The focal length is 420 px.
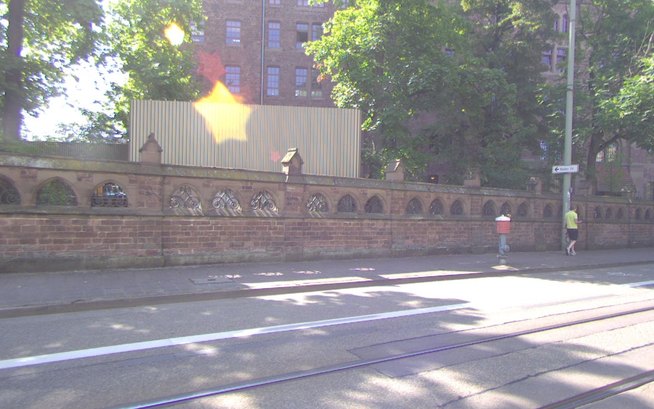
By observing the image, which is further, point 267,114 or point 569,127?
point 569,127

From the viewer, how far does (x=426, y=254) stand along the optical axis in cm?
1282

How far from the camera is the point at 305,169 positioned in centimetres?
1367

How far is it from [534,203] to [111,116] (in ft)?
66.0

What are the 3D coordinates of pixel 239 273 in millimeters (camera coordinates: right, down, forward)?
(-1826, 1387, 8702)

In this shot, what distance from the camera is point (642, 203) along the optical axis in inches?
834

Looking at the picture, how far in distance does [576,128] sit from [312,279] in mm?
18021

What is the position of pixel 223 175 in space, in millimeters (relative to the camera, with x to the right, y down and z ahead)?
(-2477, -664, 9950)

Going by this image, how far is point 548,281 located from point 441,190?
195 inches

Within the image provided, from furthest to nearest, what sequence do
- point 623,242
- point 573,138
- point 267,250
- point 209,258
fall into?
point 573,138, point 623,242, point 267,250, point 209,258

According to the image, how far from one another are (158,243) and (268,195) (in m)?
3.78

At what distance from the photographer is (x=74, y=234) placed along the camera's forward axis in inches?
332

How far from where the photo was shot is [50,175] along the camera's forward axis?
8224 mm

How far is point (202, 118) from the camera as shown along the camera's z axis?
1324 centimetres

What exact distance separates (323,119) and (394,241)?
4.44 meters

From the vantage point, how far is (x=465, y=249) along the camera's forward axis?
14.4m

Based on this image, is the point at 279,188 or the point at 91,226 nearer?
the point at 91,226

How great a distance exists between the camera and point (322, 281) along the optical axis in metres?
8.49

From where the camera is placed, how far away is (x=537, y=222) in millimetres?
16618

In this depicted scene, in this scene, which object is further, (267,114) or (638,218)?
(638,218)

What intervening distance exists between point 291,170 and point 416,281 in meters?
4.11

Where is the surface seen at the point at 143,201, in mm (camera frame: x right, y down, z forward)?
(-3986, -68, 9034)

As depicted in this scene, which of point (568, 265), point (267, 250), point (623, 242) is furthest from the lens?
point (623, 242)
